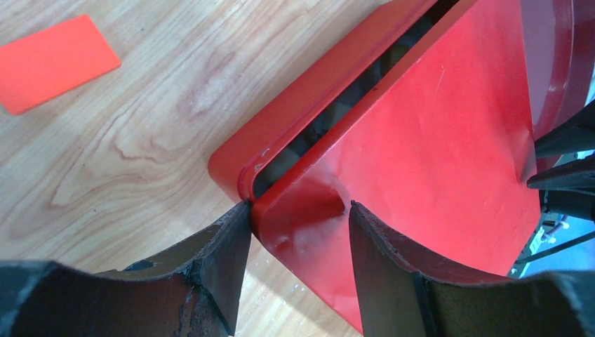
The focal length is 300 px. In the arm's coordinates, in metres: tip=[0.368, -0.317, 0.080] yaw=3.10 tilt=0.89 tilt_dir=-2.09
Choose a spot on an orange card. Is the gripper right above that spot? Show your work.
Orange card: pixel (56, 59)
Where the gripper would land: (300, 206)
Offset right in the picture ≈ -0.099 m
Offset up in the picture ≈ 0.067 m
Picture right, in the arm's axes = (cos(yaw), sin(yaw)) = (cos(3.10), sin(3.10)) = (-0.999, 0.042)
Picture up, in the arm's axes = (-sin(yaw), cos(yaw)) = (-0.042, -0.999)
Move = offset right × picture right + offset up × picture up = -0.099 × (-0.999, 0.042) + 0.067 × (-0.042, -0.999) = (0.096, -0.071) m
New position = tip + move = (0.368, -0.317) + (0.096, -0.071) = (0.464, -0.388) m
Length of the move = √(0.096² + (-0.071)²) = 0.119 m
Lined up (within 0.02 m)? 0.119 ≥ 0.02, so no
